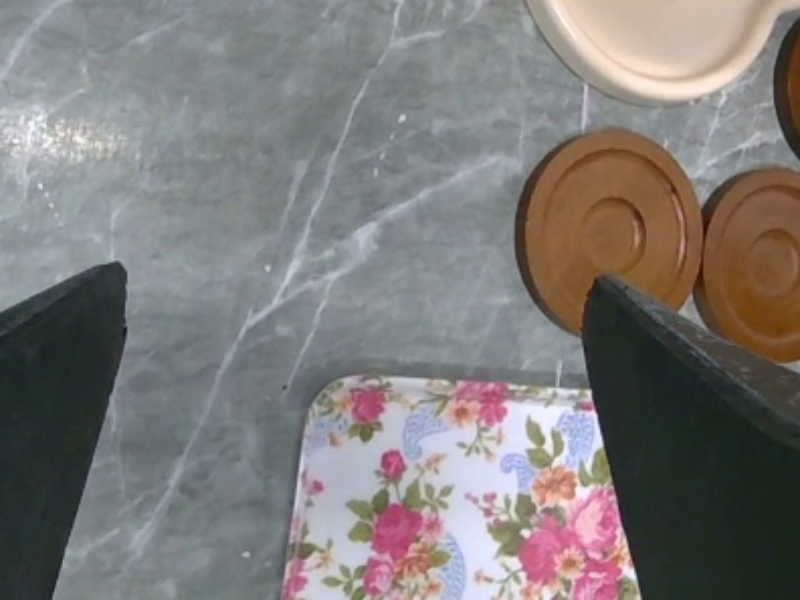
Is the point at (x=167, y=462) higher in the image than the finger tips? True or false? false
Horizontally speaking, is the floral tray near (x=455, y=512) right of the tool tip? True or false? true
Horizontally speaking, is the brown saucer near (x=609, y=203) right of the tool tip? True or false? true
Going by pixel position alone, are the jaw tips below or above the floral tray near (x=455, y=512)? above
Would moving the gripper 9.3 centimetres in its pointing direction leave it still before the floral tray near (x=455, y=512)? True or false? false
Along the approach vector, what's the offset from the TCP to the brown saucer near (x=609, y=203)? 17.9 centimetres
